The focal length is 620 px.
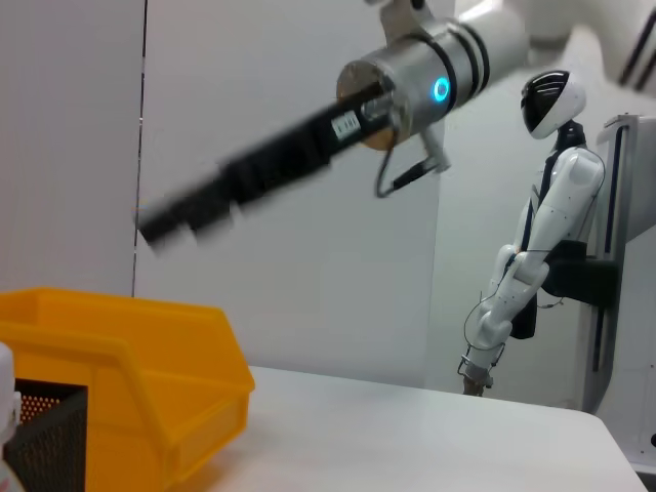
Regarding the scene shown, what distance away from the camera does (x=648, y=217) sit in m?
1.890

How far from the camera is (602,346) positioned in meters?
1.967

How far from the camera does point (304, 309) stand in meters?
0.825

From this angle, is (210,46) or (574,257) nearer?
(210,46)

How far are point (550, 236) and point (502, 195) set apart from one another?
29.49 inches

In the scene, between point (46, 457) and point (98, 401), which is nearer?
point (46, 457)

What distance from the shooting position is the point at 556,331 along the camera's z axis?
8.567 feet

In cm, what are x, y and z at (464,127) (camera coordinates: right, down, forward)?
(59.2, -50.2, 258.6)

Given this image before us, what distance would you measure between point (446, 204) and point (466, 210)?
8.7cm

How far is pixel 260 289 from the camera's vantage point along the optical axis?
2.743 feet

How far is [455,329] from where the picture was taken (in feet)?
8.659

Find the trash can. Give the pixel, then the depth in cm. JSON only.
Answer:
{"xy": [122, 347], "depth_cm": 40.0}

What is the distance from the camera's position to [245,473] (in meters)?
0.503

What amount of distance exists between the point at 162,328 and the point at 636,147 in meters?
1.764

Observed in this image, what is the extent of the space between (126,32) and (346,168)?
1.105 feet

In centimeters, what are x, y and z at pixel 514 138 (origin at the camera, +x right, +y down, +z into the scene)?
(78.2, -44.7, 254.7)

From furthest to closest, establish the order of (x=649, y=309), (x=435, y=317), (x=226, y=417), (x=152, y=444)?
(x=435, y=317), (x=649, y=309), (x=226, y=417), (x=152, y=444)

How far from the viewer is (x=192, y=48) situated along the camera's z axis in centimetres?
83.6
